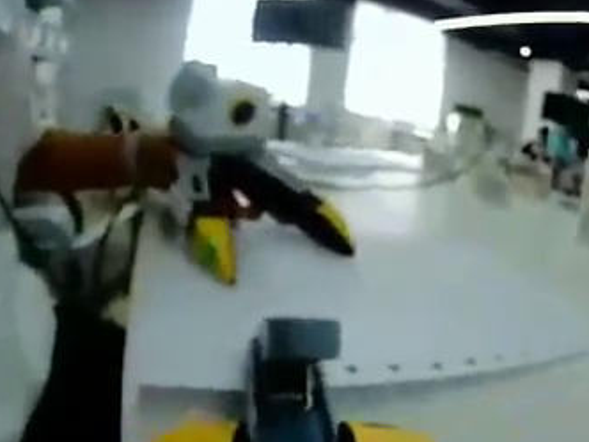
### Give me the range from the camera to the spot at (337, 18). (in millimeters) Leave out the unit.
2222

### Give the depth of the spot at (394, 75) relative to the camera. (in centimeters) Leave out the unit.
492.9

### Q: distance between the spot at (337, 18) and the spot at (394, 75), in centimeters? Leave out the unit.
301.9

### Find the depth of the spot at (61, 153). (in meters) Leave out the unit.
0.381

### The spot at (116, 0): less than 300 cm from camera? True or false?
false

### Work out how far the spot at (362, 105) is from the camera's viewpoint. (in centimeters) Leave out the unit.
488.8

